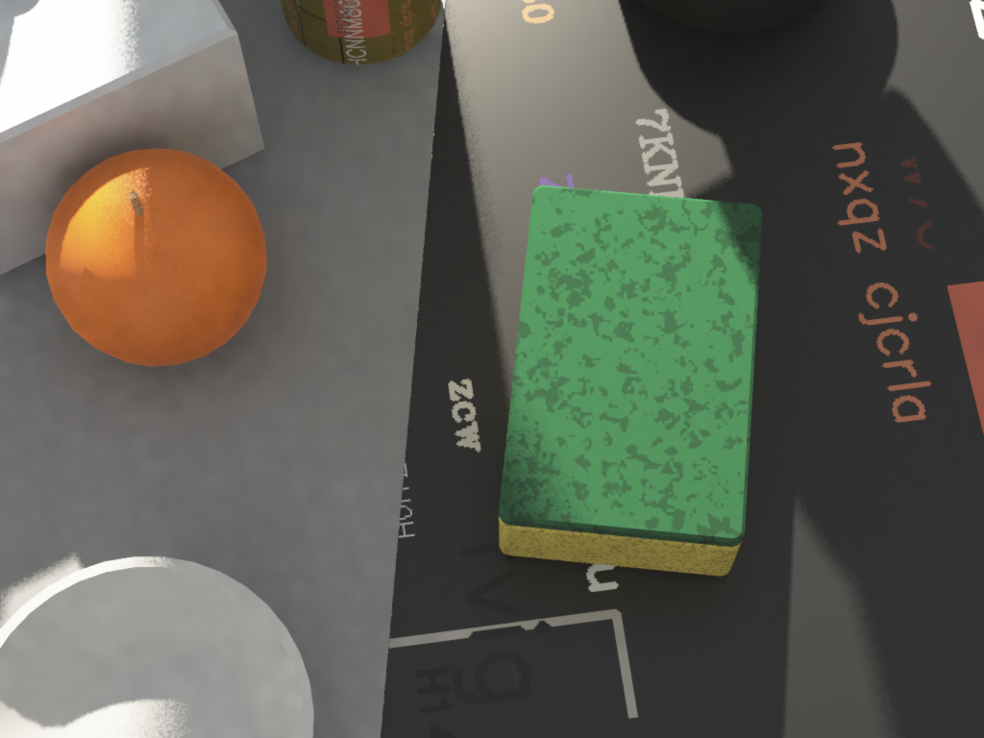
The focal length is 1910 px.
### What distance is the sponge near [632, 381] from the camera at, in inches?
roughly 21.5 in

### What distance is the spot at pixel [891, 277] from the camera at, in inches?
roughly 23.6 in

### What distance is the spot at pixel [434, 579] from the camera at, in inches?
roughly 22.1 in

